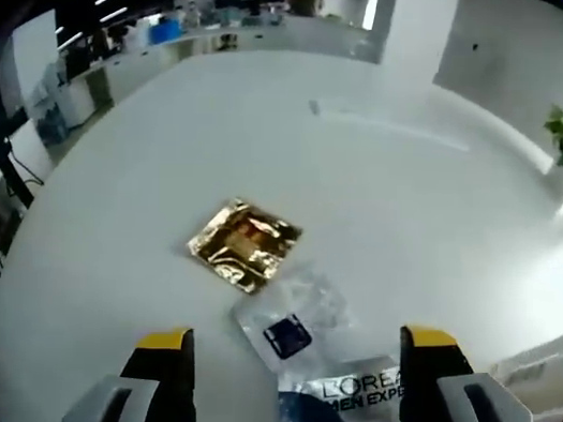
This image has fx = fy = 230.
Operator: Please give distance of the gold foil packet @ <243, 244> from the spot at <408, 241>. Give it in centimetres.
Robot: 13.3
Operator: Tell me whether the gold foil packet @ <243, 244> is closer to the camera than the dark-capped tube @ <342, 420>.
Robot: no
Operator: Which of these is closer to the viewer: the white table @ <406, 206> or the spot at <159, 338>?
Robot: spot at <159, 338>
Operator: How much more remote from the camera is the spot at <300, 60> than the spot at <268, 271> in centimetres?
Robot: 42.2
